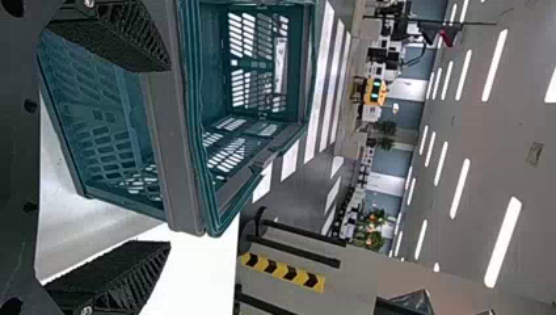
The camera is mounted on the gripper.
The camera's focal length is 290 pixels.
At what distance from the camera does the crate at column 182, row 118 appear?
about 0.20m

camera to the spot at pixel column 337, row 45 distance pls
about 4.72m

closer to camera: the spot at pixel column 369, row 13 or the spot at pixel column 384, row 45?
the spot at pixel column 369, row 13

